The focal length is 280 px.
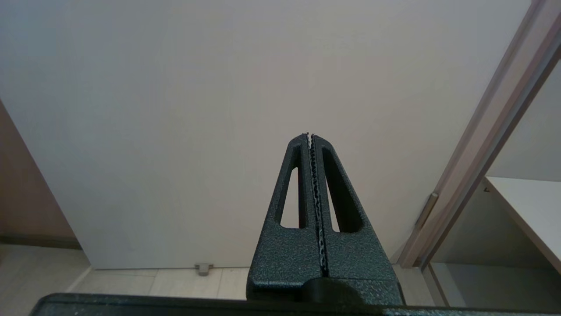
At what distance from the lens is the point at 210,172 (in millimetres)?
640

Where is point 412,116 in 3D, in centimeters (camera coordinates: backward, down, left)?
(-56.3, -8.5, -26.2)

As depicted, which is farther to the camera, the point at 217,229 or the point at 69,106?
the point at 217,229

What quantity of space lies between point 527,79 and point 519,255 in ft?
1.866

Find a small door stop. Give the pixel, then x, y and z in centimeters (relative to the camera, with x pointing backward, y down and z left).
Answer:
(203, 267), at (-83.0, 32.1, 23.0)

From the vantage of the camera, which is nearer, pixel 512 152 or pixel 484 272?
pixel 512 152

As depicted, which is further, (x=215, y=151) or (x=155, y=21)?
(x=215, y=151)

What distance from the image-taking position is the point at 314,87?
0.524m

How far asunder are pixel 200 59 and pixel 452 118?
50.0cm

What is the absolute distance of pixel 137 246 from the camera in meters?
0.796

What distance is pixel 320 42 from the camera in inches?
18.75

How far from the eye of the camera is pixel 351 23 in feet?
1.510

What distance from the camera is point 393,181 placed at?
669mm

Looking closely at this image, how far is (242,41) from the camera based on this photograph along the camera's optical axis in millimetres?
475

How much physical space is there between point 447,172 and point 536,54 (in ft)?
0.912

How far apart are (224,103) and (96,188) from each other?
1.296 ft

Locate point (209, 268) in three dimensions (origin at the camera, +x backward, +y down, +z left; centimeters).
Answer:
(-85.2, 33.2, 21.8)

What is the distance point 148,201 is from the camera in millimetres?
692
